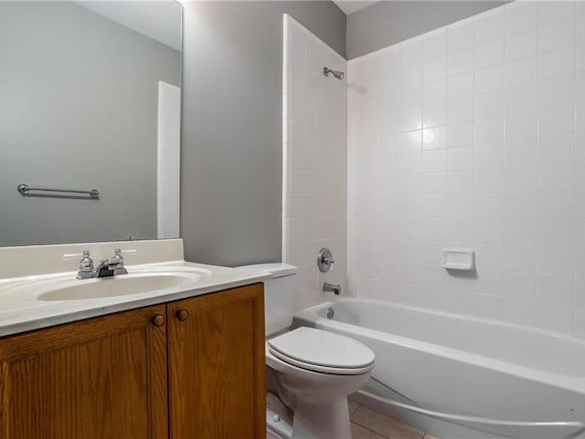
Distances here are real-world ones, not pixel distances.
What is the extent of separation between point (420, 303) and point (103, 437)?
6.41 feet

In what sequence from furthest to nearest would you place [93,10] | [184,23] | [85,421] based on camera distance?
[184,23] → [93,10] → [85,421]

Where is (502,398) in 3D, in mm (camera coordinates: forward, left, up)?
(1291, -839, -718)

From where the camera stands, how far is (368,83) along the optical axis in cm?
236

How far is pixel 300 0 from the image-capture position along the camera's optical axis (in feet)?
6.62

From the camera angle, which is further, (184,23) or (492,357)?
(492,357)

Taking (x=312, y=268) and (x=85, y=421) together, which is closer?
(x=85, y=421)

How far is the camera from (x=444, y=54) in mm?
2051

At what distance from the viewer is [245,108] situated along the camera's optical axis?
1.67 metres

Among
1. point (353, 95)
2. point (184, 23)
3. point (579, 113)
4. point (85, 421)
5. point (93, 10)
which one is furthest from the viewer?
point (353, 95)

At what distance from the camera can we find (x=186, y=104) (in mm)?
1401

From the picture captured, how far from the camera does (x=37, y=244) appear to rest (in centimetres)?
99

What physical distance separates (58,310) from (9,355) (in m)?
0.10

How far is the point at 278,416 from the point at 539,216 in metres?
1.74

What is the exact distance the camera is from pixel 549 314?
1.74m

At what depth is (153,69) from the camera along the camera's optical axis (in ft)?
4.28

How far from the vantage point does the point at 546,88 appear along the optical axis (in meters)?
1.74

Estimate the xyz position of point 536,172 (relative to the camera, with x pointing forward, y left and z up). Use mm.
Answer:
(1771, -1332, 257)

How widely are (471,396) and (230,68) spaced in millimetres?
1885

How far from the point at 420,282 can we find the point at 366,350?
1011mm

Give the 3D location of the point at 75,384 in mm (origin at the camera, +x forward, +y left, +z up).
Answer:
(605, 437, -332)

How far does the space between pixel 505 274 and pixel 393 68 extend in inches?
60.2

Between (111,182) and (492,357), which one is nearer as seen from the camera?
(111,182)
